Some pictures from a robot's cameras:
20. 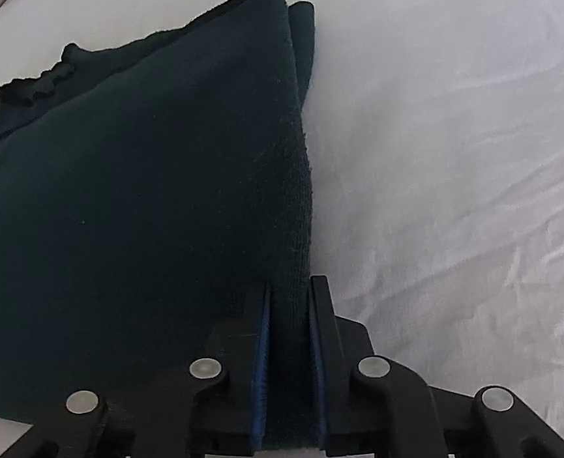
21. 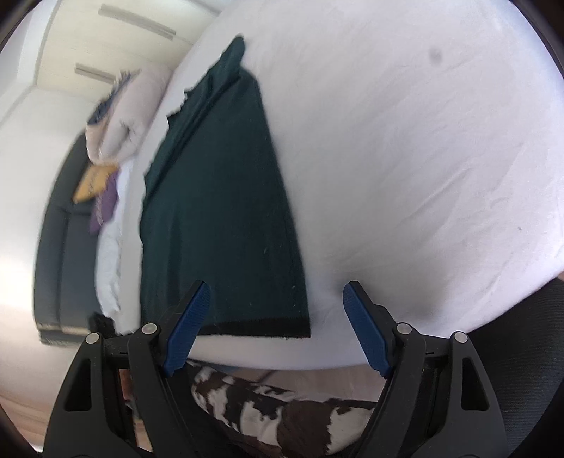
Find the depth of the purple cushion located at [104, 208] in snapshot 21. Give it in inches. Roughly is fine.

46

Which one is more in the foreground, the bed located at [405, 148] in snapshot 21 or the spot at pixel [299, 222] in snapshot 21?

bed located at [405, 148] in snapshot 21

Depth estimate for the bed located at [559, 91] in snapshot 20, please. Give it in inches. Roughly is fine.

6

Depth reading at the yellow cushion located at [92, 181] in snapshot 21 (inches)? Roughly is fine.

48

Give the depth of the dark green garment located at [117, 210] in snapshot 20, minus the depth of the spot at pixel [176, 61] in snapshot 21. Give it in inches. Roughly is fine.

-61

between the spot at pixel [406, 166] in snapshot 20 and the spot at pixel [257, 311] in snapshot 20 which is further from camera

spot at pixel [406, 166] in snapshot 20

